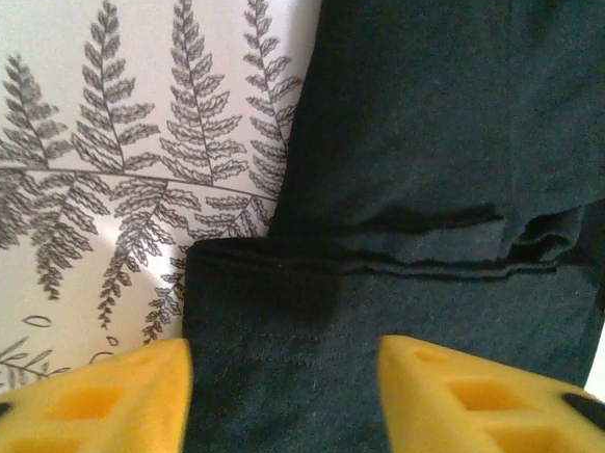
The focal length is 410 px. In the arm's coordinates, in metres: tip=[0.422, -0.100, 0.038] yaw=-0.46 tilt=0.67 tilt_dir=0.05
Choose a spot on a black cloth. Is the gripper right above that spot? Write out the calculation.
Black cloth: pixel (437, 214)
Spot straight below the gripper: (265, 342)
Offset right in the image: about 0.065 m
Offset up in the image: about 0.026 m
Image right, in the arm's axes = (cos(yaw), sin(yaw)) = (cos(-0.46), sin(-0.46)) = (0.896, -0.444)
Image up, in the arm's axes = (-sin(yaw), cos(yaw)) = (0.444, 0.896)
Move = offset right * image right + offset up * image up = 0.065 * (0.896, -0.444) + 0.026 * (0.444, 0.896) = (0.070, -0.006) m
New position = tip + move = (0.422, -0.100) + (0.070, -0.006) = (0.492, -0.106) m
Length of the move = sqrt(0.070^2 + (-0.006)^2) = 0.070 m
Lined up (within 0.02 m)? 0.070 >= 0.02, so no
